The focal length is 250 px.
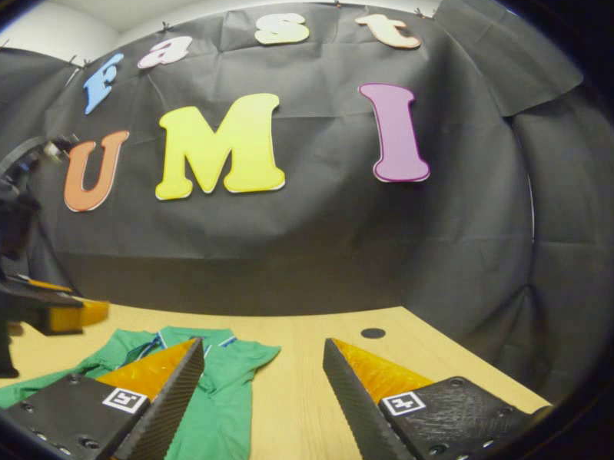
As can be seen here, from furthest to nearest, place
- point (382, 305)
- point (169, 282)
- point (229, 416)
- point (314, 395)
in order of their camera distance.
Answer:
point (382, 305) > point (169, 282) > point (314, 395) > point (229, 416)

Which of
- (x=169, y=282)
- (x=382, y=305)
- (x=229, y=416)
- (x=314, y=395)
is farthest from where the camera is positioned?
(x=382, y=305)

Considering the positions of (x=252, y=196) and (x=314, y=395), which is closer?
(x=314, y=395)

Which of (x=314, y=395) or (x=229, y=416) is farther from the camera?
(x=314, y=395)

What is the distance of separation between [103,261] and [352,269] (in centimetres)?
69.7

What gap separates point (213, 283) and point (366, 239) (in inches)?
15.33

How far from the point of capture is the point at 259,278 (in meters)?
0.568

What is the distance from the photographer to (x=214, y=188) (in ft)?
1.852

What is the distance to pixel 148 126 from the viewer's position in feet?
1.888

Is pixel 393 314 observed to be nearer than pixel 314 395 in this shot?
No

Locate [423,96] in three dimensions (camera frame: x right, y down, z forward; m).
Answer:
(0.361, -0.435, 0.557)

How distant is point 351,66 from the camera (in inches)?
22.69

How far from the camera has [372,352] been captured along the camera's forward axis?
1.320ft

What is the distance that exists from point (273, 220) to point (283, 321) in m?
0.279

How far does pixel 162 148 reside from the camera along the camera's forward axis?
0.571 m

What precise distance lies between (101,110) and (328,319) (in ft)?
3.692

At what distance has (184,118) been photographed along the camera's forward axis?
572 millimetres

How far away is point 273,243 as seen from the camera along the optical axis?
55.6 cm

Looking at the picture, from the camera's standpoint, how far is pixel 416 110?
0.552 meters

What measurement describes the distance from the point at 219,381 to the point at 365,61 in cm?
95.5

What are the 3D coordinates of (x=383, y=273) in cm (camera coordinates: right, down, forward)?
(19.4, 12.0, 59.1)

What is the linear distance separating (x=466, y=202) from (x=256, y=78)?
0.708 m

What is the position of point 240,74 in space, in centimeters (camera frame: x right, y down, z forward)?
(-17.7, -54.6, 59.0)
